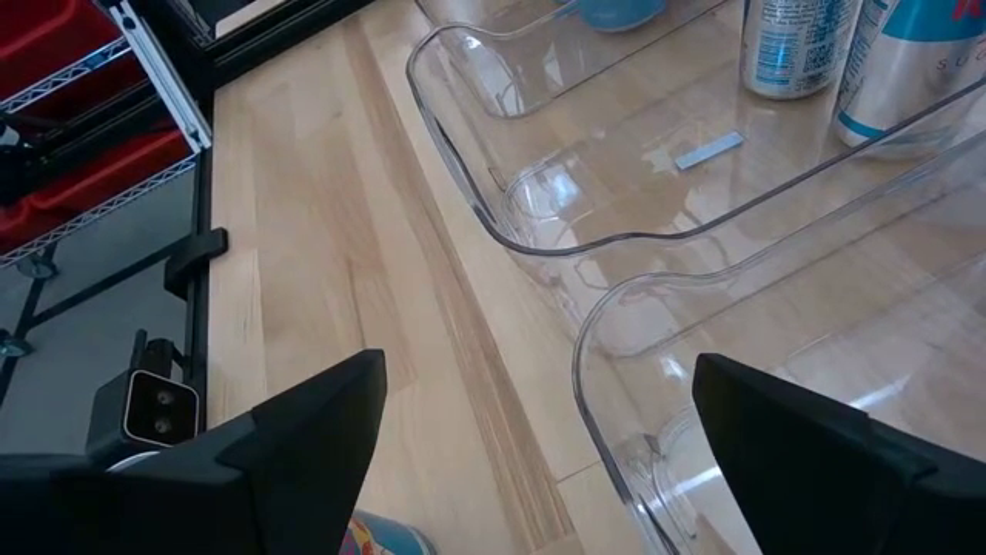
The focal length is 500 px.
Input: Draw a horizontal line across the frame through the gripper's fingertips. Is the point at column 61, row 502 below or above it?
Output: below
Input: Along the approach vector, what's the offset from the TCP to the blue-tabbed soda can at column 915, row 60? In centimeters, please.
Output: 12.7
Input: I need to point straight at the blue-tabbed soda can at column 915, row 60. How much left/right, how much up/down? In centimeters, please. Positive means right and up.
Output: (+16.2, +6.8)
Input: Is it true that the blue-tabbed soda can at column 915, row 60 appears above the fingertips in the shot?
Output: yes
